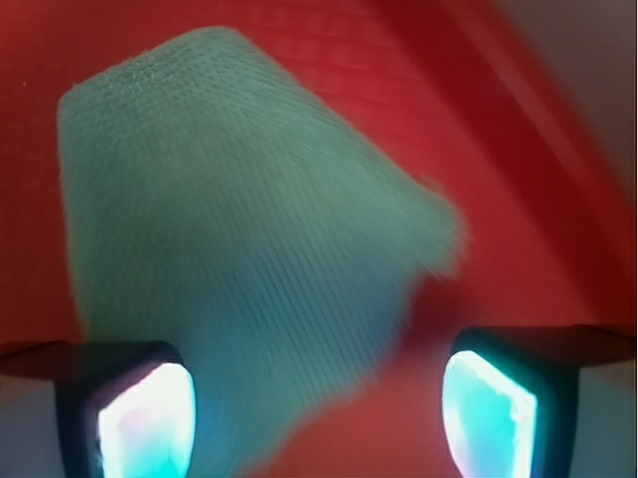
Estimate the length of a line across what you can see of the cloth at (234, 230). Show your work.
Real size ≈ 11.7 cm
Edges: (108, 70), (355, 384)
Apparent size = √((355 - 108)² + (384 - 70)²) = 400 px
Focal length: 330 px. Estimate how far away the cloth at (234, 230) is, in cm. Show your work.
Depth = focal length · real size / apparent size = 330 · 11.7 / 400 = 9.7 cm
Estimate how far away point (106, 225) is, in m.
0.091
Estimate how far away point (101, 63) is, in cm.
9.1
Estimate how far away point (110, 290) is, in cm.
9.1
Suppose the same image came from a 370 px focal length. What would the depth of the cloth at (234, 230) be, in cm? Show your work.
Depth = focal length · real size / apparent size = 370 · 11.7 / 400 = 10.8 cm
